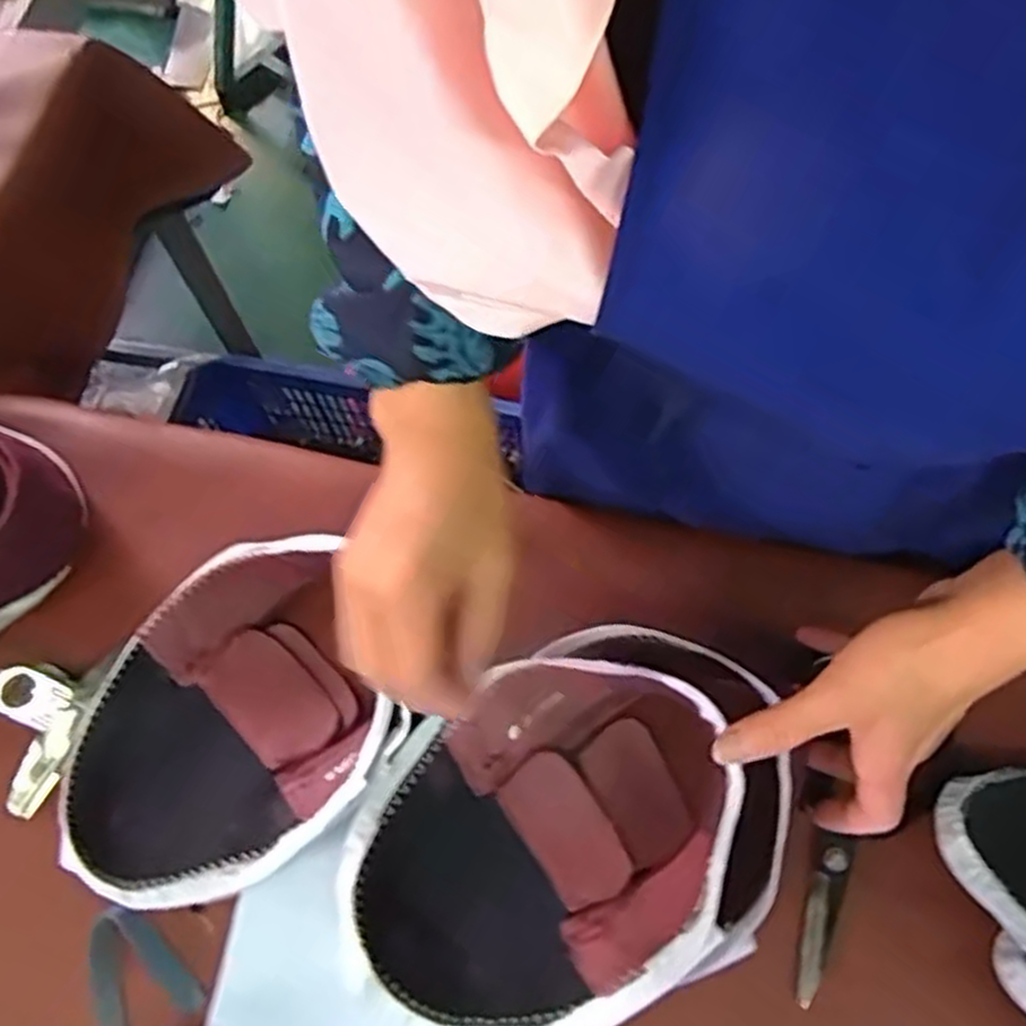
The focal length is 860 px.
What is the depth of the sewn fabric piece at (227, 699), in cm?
49.7
